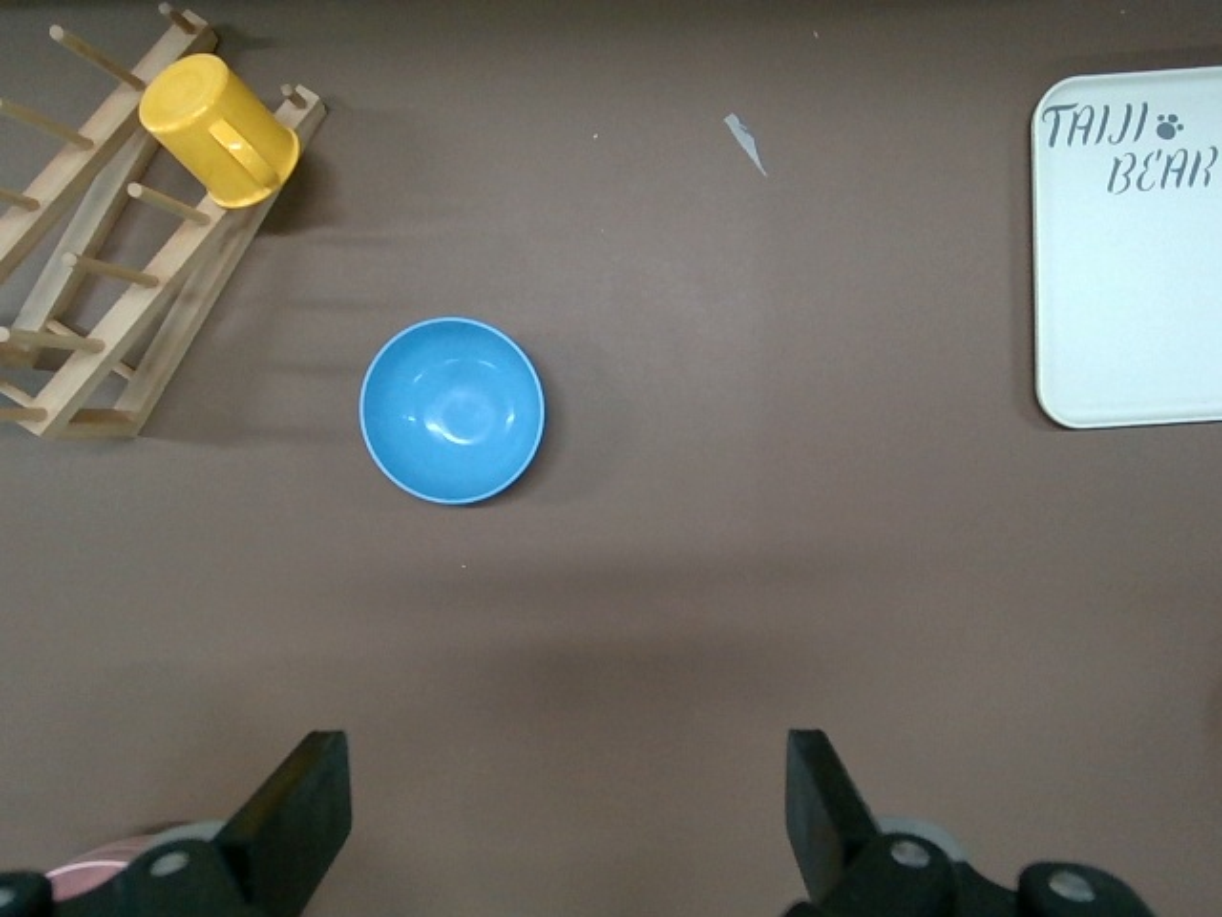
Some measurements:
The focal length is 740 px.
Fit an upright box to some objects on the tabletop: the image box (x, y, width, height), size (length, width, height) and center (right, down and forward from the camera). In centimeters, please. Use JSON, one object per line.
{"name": "blue bowl", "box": [359, 317, 185, 187], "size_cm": [13.2, 13.2, 3.8], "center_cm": [-11.7, -3.5, 56.5]}

